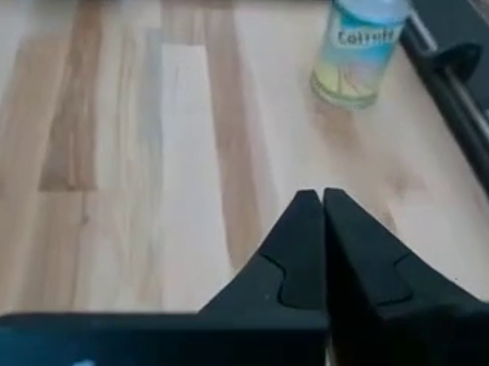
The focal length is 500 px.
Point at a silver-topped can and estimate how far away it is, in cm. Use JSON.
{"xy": [369, 9], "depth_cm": 42.5}
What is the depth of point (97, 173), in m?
0.38
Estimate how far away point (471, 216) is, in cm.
40.8
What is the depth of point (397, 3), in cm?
43.8
